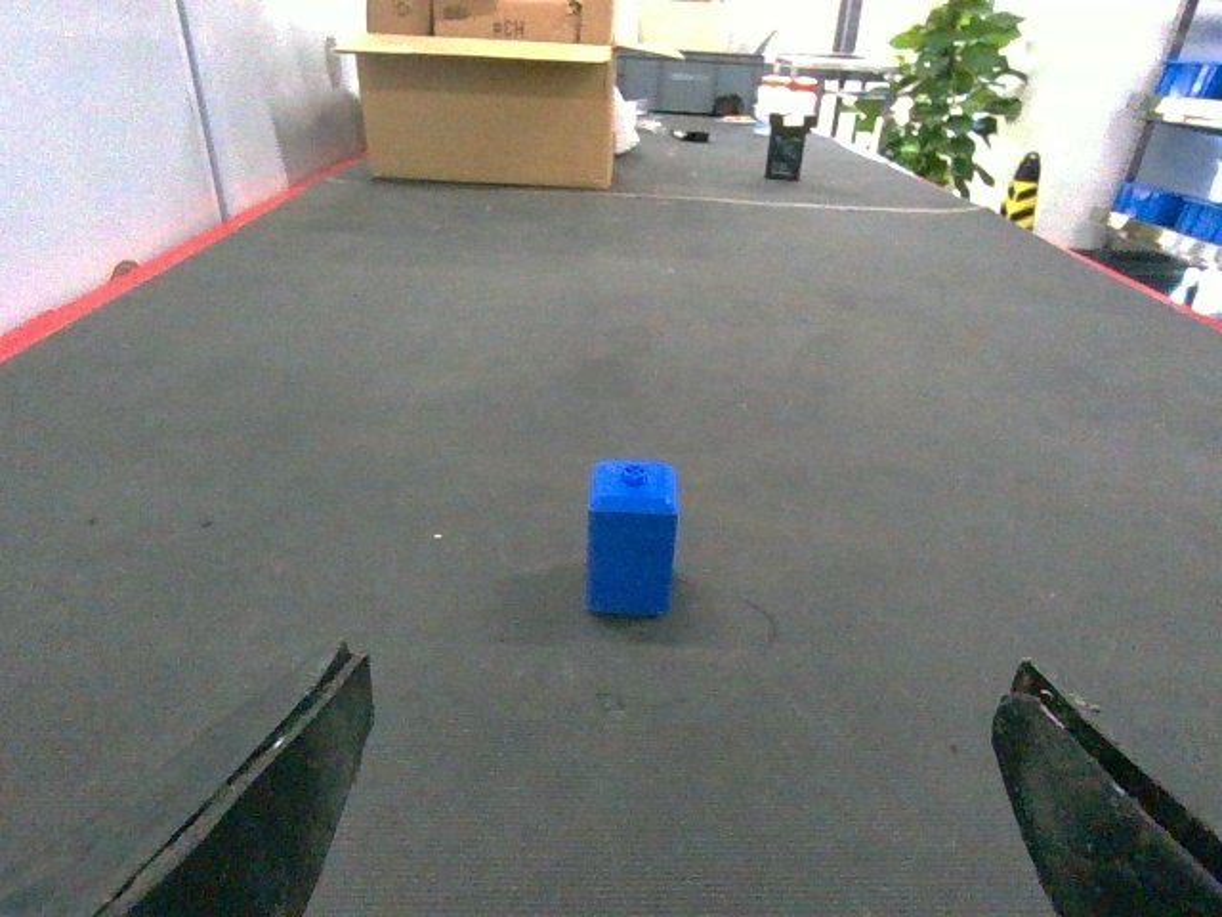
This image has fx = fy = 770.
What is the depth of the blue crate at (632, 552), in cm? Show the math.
Real span ≈ 8.2 cm
Opposite edges: (631, 614), (635, 462)
Apparent span = √((635 - 631)² + (614 - 462)²) = 152 px
Distance from the camera = focal length × real span / apparent span = 770 × 8.2 / 152 = 41.5 cm
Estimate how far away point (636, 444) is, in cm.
59.0
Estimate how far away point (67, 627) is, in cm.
39.1
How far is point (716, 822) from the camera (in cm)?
31.4
